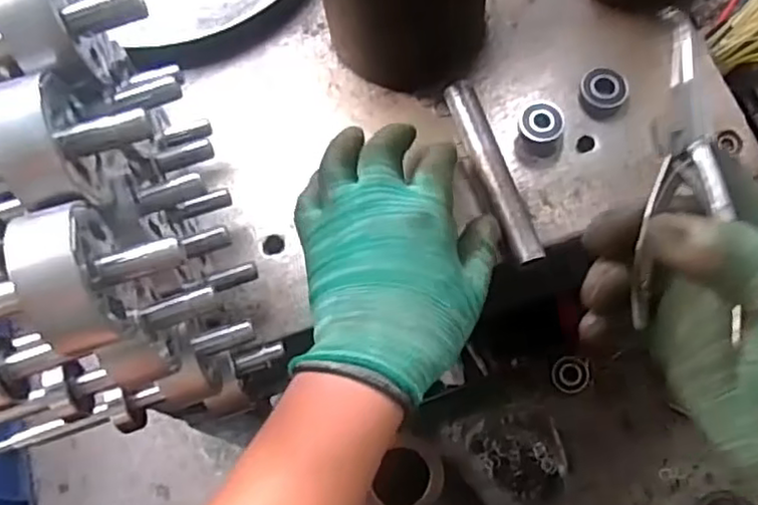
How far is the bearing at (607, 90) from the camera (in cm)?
49.0
